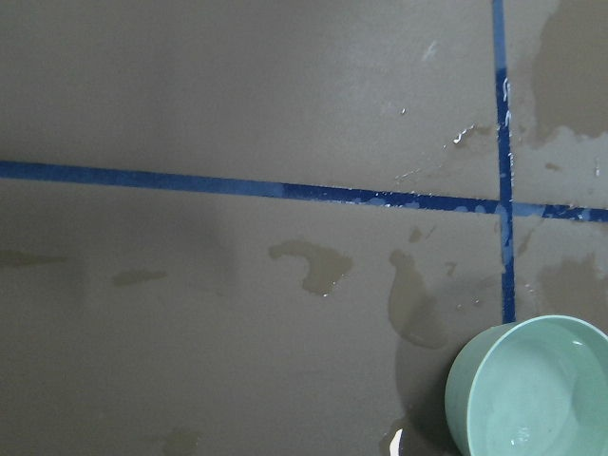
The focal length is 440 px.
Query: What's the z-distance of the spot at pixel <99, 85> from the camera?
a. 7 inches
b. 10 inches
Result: b
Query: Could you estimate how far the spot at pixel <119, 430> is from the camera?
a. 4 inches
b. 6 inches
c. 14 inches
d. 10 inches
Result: d
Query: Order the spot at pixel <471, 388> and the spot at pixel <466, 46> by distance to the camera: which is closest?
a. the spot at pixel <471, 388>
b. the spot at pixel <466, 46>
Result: a
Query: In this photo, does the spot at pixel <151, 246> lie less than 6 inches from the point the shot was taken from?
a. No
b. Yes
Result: a
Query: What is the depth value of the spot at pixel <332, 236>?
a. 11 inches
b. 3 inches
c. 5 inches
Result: a
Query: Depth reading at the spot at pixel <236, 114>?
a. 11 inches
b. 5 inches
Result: a
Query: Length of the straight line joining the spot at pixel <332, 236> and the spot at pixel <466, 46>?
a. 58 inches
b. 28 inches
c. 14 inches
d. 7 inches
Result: d
